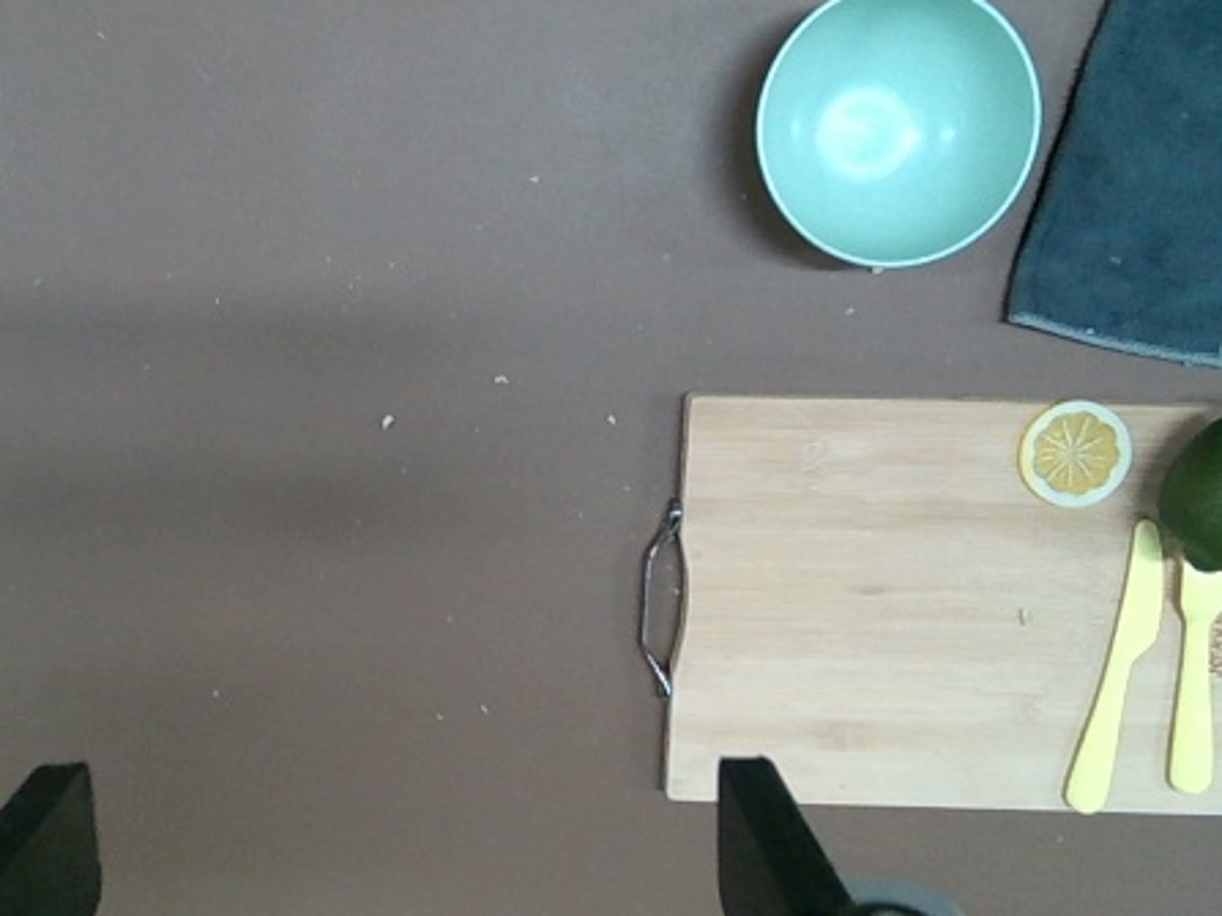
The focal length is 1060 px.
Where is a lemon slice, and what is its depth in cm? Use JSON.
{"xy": [1078, 449], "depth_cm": 56.1}
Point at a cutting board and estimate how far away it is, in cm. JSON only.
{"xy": [895, 619], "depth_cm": 58.5}
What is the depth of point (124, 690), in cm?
61.8
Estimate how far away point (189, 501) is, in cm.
59.6
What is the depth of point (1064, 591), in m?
0.58
